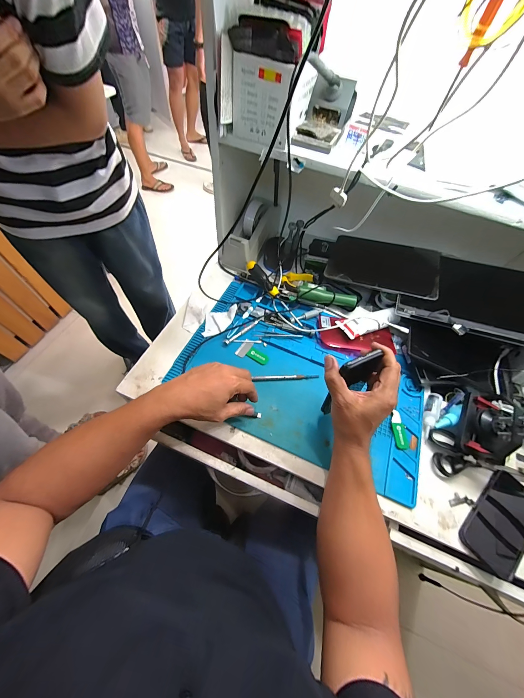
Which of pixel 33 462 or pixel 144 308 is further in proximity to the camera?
pixel 144 308

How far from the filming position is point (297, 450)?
0.433 m

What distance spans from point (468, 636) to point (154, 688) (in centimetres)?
153.1

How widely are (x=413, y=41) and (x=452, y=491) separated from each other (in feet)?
2.550

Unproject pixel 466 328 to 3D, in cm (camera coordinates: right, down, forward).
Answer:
(39.4, -3.9, 48.3)

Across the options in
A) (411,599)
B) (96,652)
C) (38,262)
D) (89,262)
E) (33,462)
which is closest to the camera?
(96,652)

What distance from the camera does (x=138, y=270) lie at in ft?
2.713

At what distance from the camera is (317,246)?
0.657 metres

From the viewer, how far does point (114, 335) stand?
105.5 cm

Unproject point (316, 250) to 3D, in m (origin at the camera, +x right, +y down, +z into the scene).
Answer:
(0.142, -0.255, 0.647)

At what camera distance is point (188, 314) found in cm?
55.7

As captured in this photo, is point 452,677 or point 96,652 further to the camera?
point 452,677

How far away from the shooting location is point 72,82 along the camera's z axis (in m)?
0.403

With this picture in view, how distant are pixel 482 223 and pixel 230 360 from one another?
2.080ft

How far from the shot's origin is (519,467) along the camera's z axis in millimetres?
443

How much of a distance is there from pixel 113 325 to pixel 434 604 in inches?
73.84

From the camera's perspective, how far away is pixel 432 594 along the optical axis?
1.154 m

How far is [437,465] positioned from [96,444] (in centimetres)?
53.2

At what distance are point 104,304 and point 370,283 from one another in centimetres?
91.3

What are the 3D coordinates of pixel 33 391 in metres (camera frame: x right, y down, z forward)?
(-1.149, 0.215, 1.258)

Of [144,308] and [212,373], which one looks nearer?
[212,373]

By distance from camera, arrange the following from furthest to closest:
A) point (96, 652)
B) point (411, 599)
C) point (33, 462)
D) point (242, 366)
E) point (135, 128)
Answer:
point (135, 128) → point (411, 599) → point (242, 366) → point (33, 462) → point (96, 652)

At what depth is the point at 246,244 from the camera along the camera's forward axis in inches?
22.79
